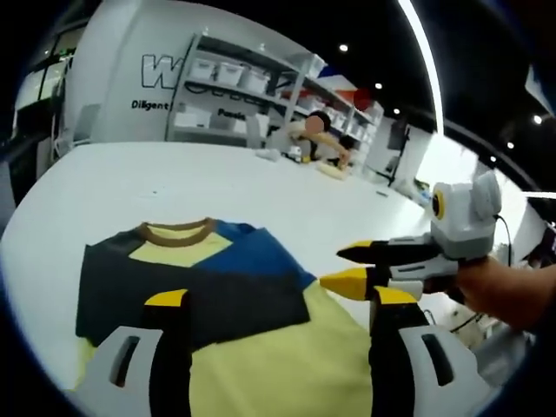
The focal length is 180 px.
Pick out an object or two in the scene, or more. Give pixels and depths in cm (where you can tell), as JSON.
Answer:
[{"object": "white table", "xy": [287, 187], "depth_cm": 65.7}, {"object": "person", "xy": [317, 135]}, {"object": "folded T-shirt", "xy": [200, 279], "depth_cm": 21.2}, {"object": "pale yellow sheet", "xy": [278, 365], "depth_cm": 14.3}]

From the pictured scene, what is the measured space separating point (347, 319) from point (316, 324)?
5.3cm

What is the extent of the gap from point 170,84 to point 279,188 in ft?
7.604

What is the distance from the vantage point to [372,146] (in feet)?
15.844

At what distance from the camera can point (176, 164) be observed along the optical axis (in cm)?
54.7

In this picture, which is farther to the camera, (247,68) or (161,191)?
(247,68)

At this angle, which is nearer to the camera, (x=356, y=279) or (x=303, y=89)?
(x=356, y=279)

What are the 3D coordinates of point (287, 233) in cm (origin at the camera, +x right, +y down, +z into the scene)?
(1.3, 5.4, 38.9)

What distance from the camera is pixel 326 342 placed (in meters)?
0.181

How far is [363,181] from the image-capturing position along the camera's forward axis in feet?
4.540

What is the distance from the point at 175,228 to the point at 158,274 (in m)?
0.106

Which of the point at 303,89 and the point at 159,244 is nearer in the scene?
the point at 159,244

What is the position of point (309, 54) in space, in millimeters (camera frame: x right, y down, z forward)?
(433, -2383, 2110)

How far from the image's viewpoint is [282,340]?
17.3 centimetres

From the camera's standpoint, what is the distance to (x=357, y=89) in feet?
12.450

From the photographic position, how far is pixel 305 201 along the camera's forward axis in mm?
586

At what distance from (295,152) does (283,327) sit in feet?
3.521

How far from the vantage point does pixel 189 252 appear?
248mm
